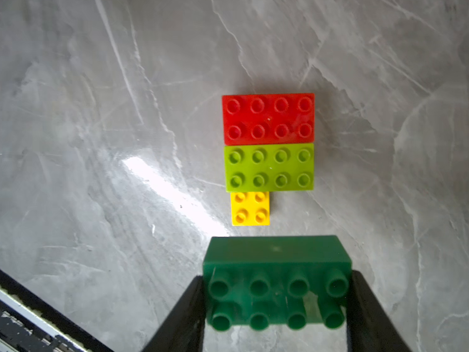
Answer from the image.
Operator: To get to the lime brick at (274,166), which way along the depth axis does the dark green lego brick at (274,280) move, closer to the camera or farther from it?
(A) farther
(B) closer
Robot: (A) farther
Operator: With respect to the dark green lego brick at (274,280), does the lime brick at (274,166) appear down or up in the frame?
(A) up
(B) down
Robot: (A) up
